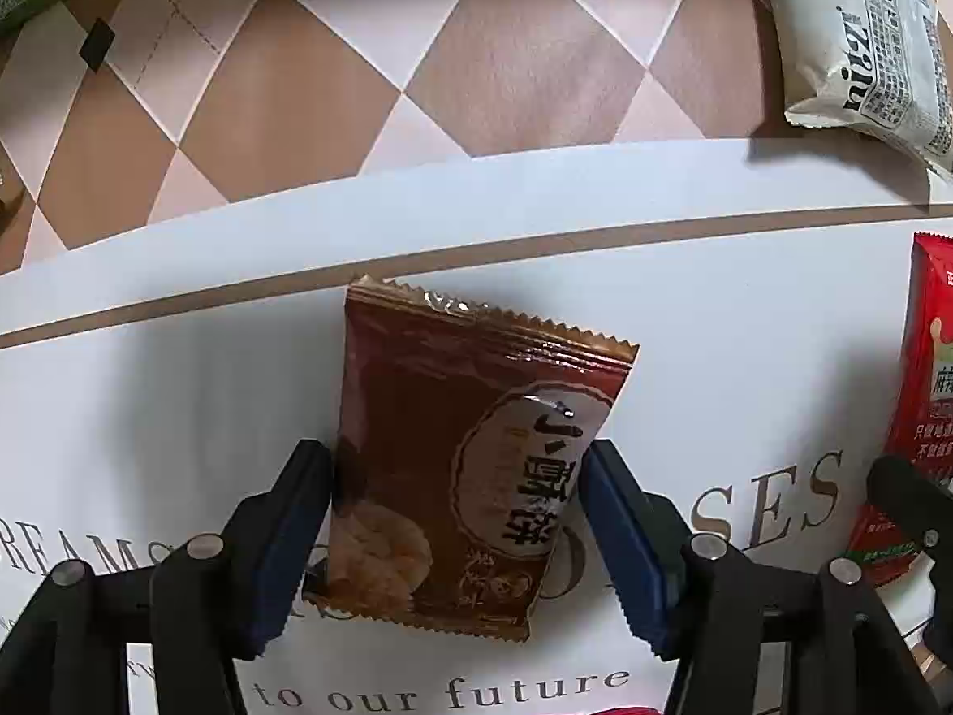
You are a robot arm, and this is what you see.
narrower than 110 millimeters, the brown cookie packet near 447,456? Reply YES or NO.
YES
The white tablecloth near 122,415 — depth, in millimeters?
127 millimeters
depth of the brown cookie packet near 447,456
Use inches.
4.3 inches
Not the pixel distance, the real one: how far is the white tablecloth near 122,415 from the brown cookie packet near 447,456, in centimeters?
10.0 centimeters
